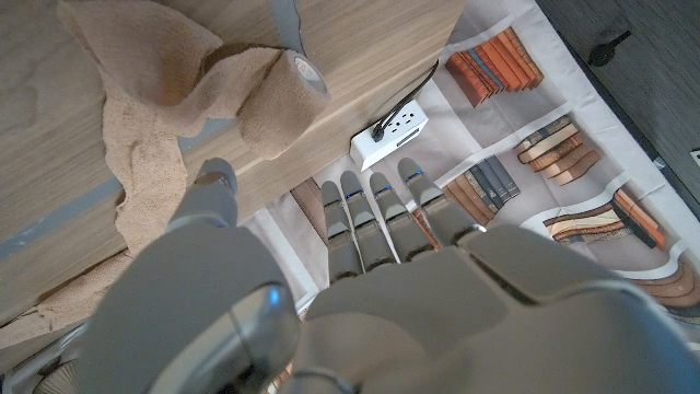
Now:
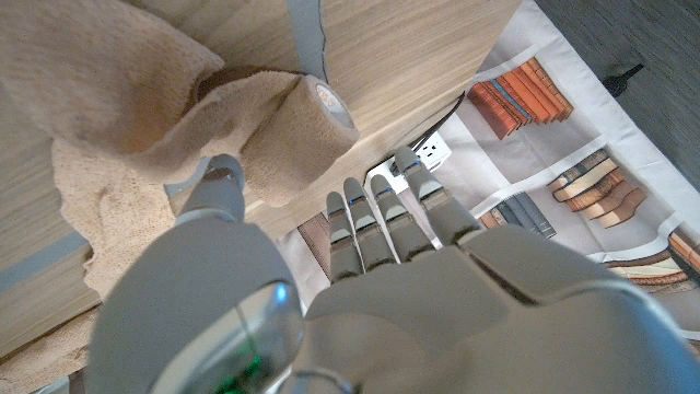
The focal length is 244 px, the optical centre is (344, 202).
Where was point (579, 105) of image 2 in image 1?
[549, 74]
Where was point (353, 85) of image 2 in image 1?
[329, 57]
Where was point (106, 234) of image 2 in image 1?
[135, 180]
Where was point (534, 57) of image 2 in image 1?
[510, 27]
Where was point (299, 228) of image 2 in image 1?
[291, 191]
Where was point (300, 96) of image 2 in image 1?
[282, 67]
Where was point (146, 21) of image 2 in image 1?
[170, 14]
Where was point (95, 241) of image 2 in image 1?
[127, 185]
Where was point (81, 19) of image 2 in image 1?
[134, 17]
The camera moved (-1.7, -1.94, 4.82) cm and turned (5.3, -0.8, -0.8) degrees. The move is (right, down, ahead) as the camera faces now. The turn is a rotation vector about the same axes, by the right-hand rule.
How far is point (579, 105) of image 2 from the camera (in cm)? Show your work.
Same point in image 1: (549, 74)
Lens distortion: small, but non-square pixels can throw off triangulation
Depth by eye ~ 45.5 cm
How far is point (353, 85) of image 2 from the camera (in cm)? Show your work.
Same point in image 1: (329, 57)
Lens distortion: small, but non-square pixels can throw off triangulation
Depth by eye ~ 19.2 cm
